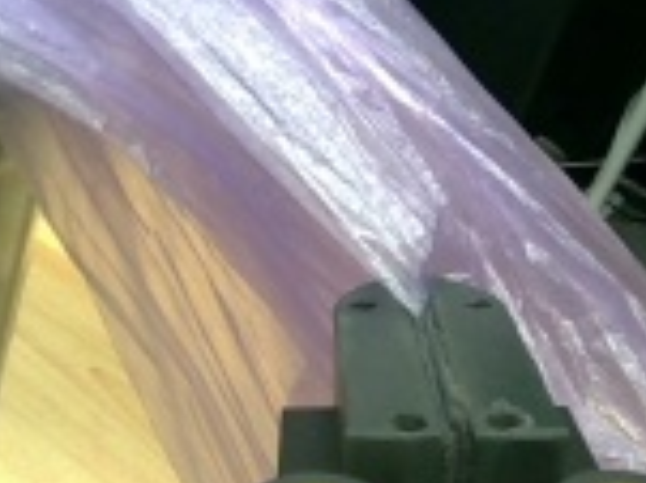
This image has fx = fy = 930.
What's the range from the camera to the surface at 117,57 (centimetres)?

Maybe 11.8 cm.

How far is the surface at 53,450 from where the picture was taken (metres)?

Roughly 0.311 m from the viewpoint.

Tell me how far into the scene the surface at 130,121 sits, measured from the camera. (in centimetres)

Depth: 11.6 cm.

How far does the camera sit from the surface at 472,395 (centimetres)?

Somewhere near 8.4 cm.

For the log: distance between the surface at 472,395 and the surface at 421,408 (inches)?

~0.2 in

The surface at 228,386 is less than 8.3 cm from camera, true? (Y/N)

N

